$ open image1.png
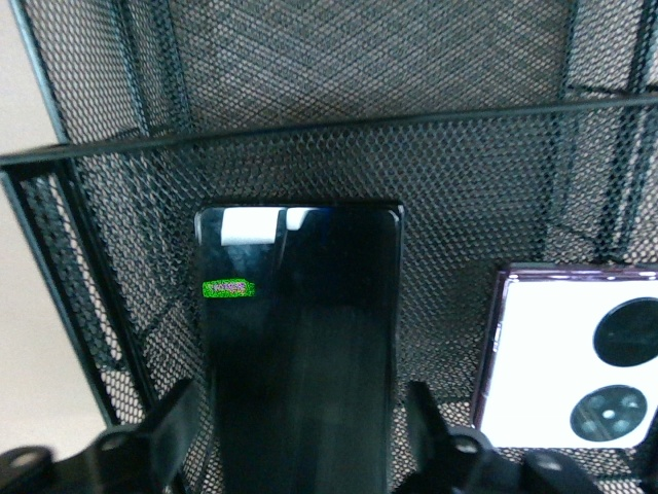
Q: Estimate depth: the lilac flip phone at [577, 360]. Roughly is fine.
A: approx. 0.16 meters
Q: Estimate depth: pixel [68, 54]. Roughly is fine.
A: approx. 0.14 meters
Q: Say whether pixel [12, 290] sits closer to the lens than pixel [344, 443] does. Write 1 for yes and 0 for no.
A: 0
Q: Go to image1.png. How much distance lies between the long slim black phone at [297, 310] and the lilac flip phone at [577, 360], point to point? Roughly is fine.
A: approx. 0.11 meters
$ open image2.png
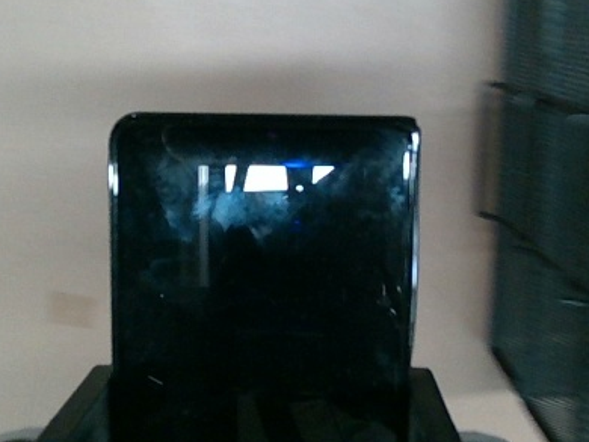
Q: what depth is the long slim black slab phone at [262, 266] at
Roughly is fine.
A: approx. 0.14 meters
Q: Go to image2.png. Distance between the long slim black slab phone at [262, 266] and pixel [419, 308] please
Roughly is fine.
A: approx. 0.30 meters
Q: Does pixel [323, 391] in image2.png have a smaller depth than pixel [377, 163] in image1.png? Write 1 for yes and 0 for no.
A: 1
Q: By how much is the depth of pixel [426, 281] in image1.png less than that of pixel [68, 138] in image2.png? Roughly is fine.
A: 0.07 meters
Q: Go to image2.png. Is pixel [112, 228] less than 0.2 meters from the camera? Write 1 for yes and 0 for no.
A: 1
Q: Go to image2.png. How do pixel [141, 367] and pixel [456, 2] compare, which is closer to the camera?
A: pixel [141, 367]
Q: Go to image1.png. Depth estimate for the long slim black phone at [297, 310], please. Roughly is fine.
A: approx. 0.15 meters
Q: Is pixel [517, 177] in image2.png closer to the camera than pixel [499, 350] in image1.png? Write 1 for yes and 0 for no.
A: 0
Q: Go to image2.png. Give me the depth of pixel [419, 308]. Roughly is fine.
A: approx. 0.42 meters
